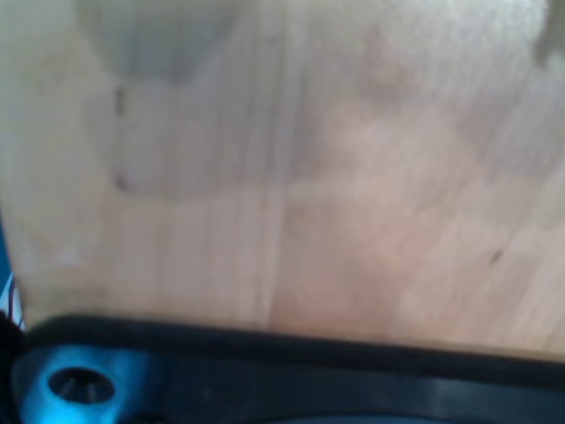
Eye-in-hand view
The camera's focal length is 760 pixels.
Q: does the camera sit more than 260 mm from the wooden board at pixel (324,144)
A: no
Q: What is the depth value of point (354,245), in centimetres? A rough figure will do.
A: approx. 12 cm
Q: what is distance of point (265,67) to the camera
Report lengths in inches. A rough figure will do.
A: approx. 4 in
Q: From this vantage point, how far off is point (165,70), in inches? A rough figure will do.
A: approx. 4 in
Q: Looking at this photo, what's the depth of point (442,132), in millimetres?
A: approx. 108 mm
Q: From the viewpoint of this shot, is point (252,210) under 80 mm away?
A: no
